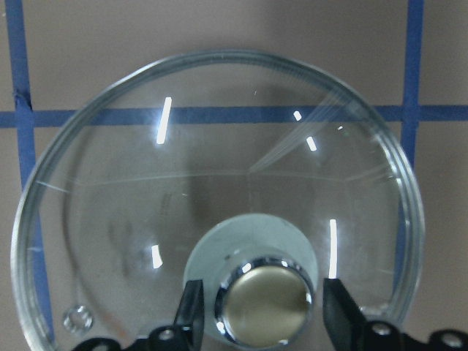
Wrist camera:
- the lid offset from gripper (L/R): 11 millimeters to the left
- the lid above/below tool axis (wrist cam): 55 millimeters up
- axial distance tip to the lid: 59 millimeters
